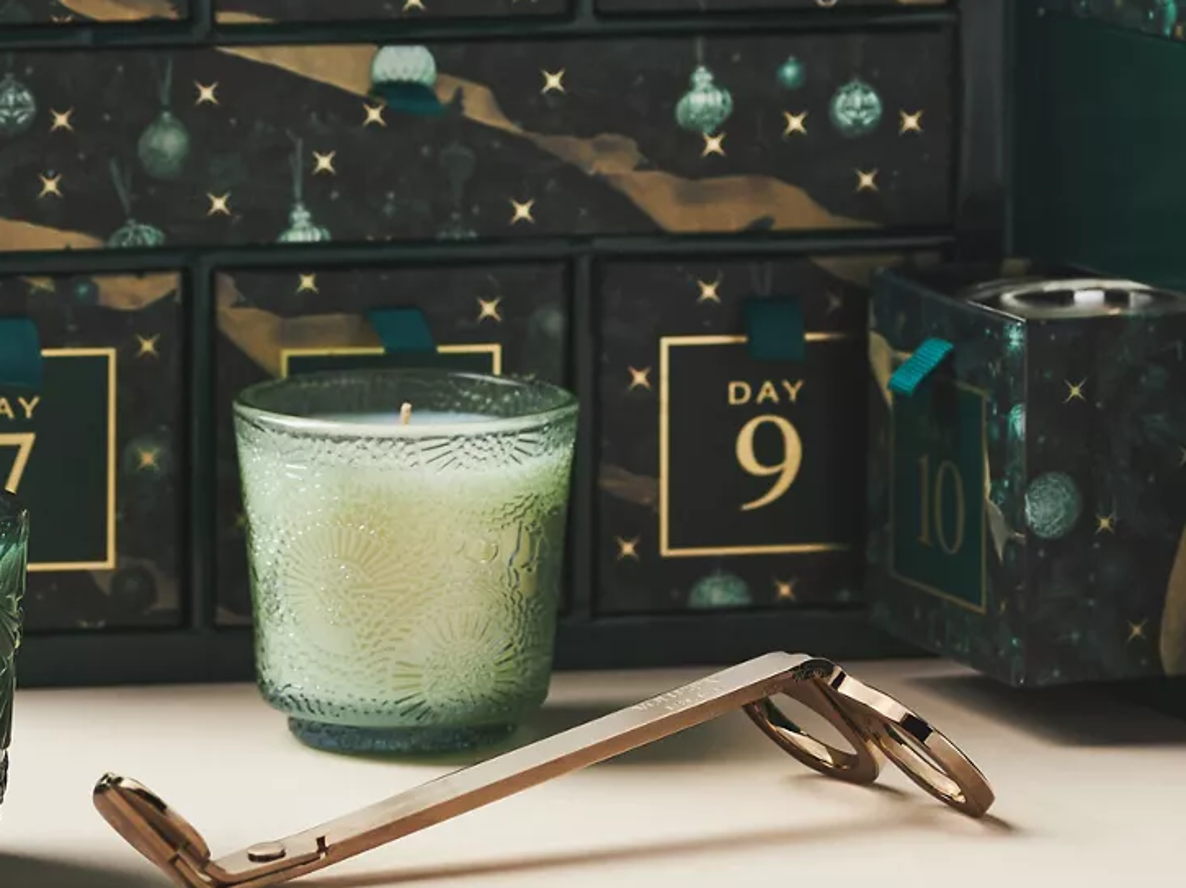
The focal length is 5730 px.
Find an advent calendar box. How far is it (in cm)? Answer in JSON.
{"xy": [363, 43], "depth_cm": 124.1}
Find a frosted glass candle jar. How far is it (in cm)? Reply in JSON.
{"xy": [404, 554], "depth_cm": 115.8}
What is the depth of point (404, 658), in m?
1.163
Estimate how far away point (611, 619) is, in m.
1.258
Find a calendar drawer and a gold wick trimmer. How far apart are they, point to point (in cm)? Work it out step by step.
Calendar drawer: pixel (392, 142), depth ≈ 124.4 cm
Gold wick trimmer: pixel (574, 753), depth ≈ 109.3 cm
Gap across the image ≈ 12.1 cm
Depth gap = 124.4 - 109.3 = 15.1 cm
Straight-line distance = √(gap across the image² + depth gap²) = √(12.1² + 15.1²) = 19.3 cm
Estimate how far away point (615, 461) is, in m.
1.255
